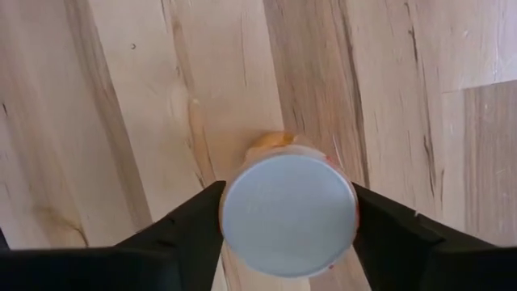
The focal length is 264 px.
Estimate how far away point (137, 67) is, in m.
0.142
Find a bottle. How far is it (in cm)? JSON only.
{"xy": [288, 214], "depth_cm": 8.6}
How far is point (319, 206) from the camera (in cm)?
8.5
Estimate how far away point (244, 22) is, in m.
0.137
